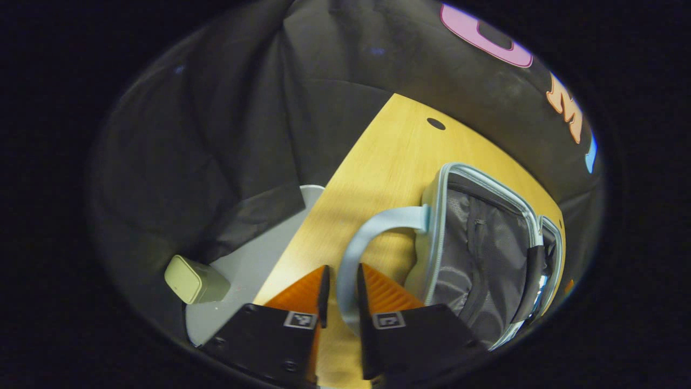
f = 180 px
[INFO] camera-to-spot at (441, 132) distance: 0.34 m
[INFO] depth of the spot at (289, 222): 0.75 m
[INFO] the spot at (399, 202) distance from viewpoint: 0.22 m
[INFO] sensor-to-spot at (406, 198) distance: 0.22 m
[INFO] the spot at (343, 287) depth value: 0.12 m
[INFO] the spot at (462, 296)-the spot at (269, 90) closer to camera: the spot at (462, 296)
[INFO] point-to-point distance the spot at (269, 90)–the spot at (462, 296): 0.66 m
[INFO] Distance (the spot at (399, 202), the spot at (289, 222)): 0.64 m
